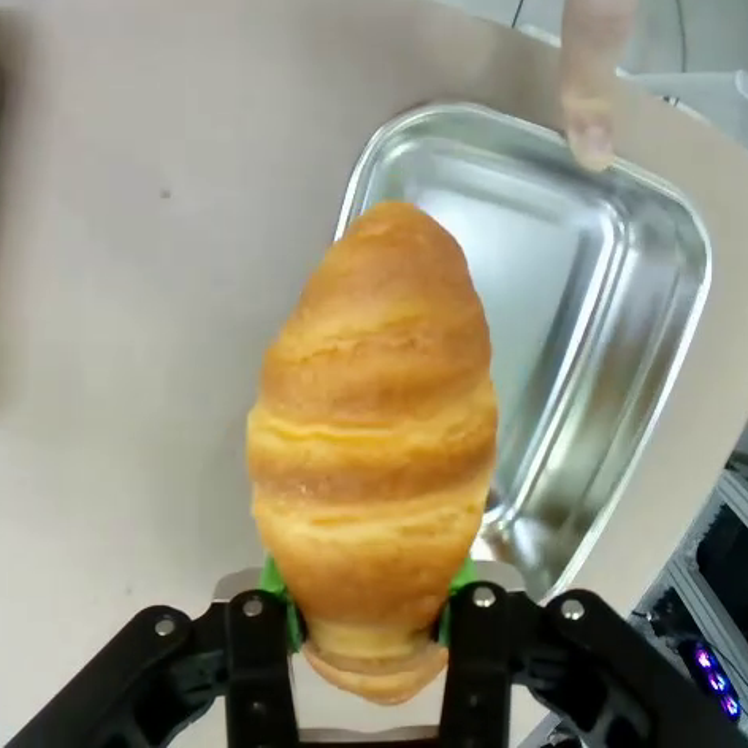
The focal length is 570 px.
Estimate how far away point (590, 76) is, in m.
0.130
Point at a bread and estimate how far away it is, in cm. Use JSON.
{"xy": [371, 430], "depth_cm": 10.6}
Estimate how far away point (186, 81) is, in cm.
18.5
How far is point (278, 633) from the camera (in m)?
0.100
